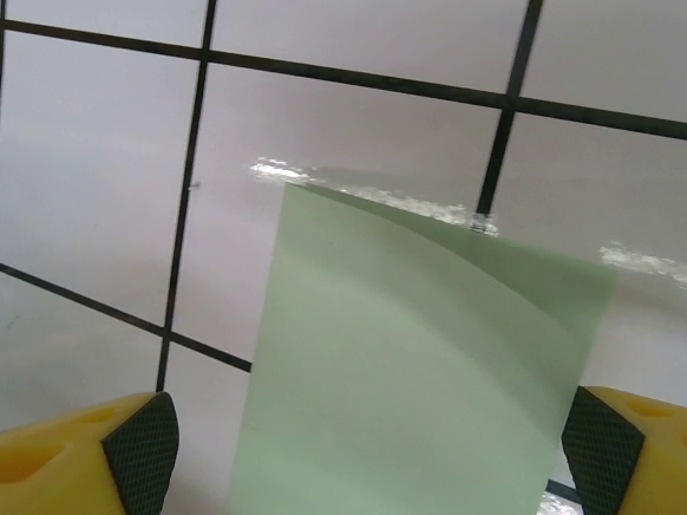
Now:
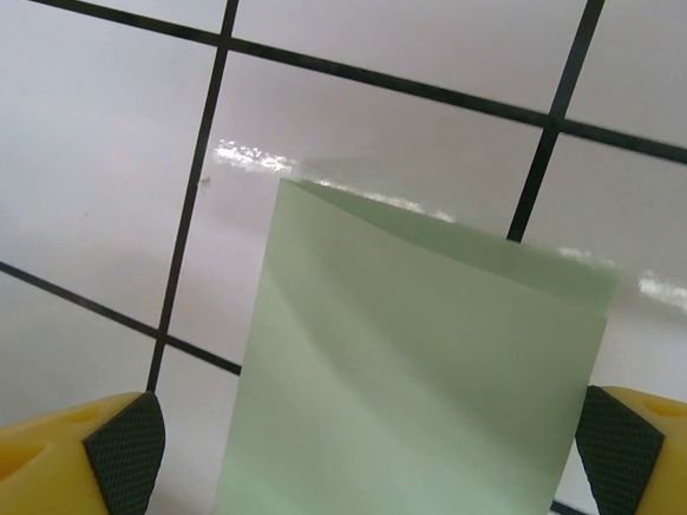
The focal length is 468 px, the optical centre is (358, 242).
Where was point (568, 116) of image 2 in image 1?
[523, 94]
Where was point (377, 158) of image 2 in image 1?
[348, 152]
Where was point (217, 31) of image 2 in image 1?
[198, 45]
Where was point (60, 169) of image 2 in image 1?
[69, 185]
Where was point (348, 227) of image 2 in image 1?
[327, 219]
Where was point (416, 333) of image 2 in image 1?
[397, 316]
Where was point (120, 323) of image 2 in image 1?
[130, 324]
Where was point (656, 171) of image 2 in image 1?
[613, 142]
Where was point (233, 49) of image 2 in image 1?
[212, 61]
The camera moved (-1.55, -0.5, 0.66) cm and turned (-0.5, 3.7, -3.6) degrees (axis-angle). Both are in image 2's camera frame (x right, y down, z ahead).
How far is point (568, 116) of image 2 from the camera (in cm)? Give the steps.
In image 1: (523, 94)
Lens distortion: small
Corrected for the turn = (523, 94) rotated by (0.5, -3.7, 3.6) degrees = (499, 102)
Shift in x = 499 − 568 = -69 px
Pixels from centre = 499 − 358 = 141 px
Depth = (focal length × move right − pixels from centre × move ahead) / shift = (468 × (-1.55) − 141 × 0.66) / (-69) = (-725.4 − 93.06) / (-69) = -818.46 / (-69) = 11.9 cm
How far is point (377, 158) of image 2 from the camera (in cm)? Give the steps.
In image 1: (348, 152)
Lens distortion: small
Corrected for the turn = (348, 152) rotated by (0.5, -3.7, 3.6) degrees = (323, 146)
Shift in x = 323 − 377 = -54 px
Pixels from centre = 323 − 358 = -35 px
Depth = (focal length × move right − pixels from centre × move ahead) / shift = (468 × (-1.55) − (-35) × 0.66) / (-54) = (-725.4 − (-23.1)) / (-54) = -702.3 / (-54) = 13.0 cm
